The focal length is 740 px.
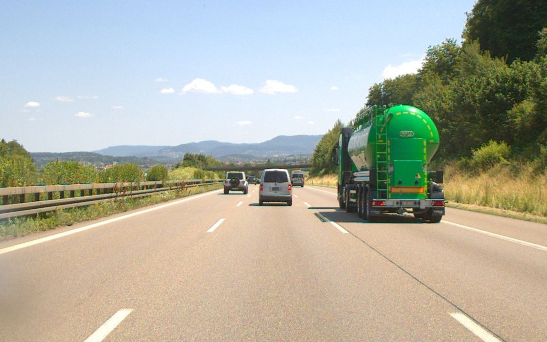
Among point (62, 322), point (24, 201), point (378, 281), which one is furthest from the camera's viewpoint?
point (24, 201)

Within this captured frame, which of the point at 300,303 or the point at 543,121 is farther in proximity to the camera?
the point at 543,121

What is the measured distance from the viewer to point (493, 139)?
56.2 meters

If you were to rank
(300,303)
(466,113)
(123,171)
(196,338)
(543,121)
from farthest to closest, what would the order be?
(466,113), (543,121), (123,171), (300,303), (196,338)

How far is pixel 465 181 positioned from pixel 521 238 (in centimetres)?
2888

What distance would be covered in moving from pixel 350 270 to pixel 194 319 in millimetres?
4670

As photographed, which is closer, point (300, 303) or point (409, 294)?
point (300, 303)

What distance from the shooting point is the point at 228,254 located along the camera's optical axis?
14.2m

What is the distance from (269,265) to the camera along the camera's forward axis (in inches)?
496

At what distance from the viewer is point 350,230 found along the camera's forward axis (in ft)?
67.2

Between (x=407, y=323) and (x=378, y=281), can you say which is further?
(x=378, y=281)

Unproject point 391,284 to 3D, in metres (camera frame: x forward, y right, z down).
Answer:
(10.46, 1.67, 1.52)

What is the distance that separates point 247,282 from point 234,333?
10.9 ft

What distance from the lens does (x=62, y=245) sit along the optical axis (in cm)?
1594

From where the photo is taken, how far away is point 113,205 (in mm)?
28674

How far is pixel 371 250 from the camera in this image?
15.2m

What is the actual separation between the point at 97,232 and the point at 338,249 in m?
7.27

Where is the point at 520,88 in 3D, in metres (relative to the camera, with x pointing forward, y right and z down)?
(52.37, 17.39, -5.55)

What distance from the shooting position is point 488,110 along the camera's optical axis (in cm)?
5584

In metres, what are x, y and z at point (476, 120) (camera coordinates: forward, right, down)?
(60.50, 16.52, -3.90)

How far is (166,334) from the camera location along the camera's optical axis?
23.4ft

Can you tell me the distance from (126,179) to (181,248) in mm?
20799

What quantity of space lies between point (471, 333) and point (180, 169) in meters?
62.3
